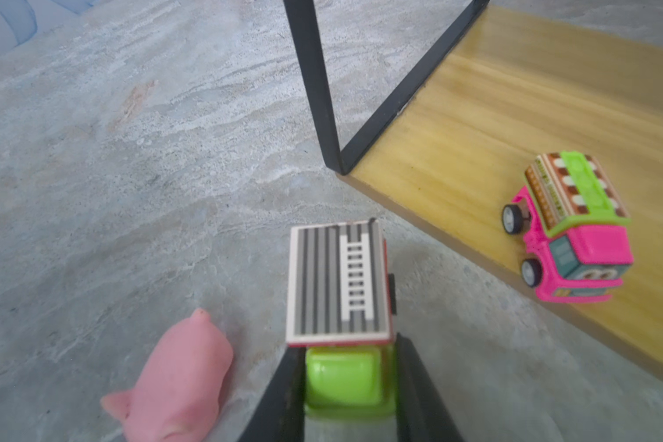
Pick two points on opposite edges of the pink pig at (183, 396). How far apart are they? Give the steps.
True size ≈ 3.4 cm
Opposite edges: (146, 361), (213, 425)
Size in pixels = √((213 - 146)² + (425 - 361)²) = 93 px
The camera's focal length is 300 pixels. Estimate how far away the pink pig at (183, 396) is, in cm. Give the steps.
Distance from the camera = focal length · true size / size in pixels = 300 · 3.4 / 93 = 11.0 cm
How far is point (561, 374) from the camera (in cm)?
11.8
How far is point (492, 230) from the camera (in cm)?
14.0
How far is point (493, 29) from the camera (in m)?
0.229
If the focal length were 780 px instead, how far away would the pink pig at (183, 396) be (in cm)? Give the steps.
Distance from the camera = focal length · true size / size in pixels = 780 · 3.4 / 93 = 28.5 cm
